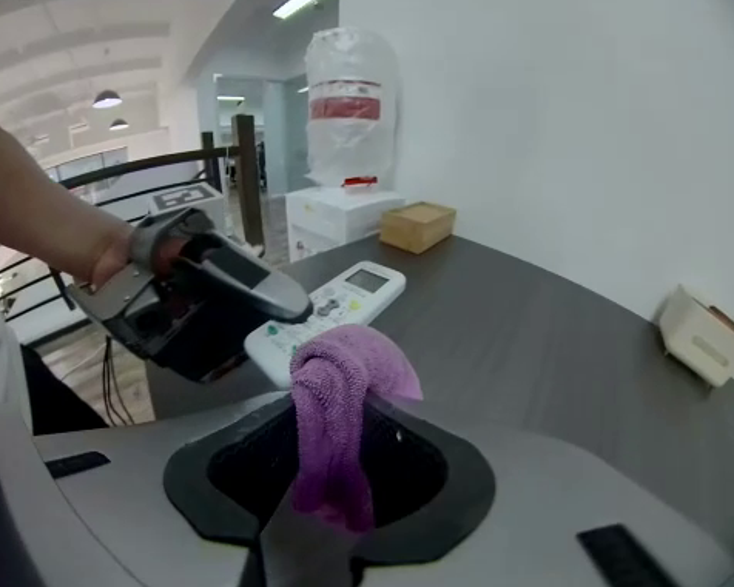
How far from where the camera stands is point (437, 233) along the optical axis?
607mm

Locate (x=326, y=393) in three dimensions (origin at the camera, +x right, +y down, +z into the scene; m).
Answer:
(-0.016, 0.041, 0.090)

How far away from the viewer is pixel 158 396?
7.37 inches

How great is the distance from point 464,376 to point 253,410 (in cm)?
26.2

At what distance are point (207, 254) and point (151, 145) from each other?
14.938ft

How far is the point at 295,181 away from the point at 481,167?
399.0 cm

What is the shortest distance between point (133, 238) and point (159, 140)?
4.517 meters

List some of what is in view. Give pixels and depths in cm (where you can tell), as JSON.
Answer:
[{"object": "cloth", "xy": [340, 412], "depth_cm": 9.3}, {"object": "remote", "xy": [333, 307]}]

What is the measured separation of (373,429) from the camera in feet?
0.297

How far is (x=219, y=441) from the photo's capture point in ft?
0.180

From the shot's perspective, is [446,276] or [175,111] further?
[175,111]

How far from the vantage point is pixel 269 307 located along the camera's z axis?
129 millimetres

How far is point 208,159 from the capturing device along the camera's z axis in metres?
1.384

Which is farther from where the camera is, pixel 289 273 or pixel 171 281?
pixel 289 273

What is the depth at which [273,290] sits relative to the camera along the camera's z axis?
134 mm

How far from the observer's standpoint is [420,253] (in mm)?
565

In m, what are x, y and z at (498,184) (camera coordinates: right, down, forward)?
(0.370, -0.292, 0.571)
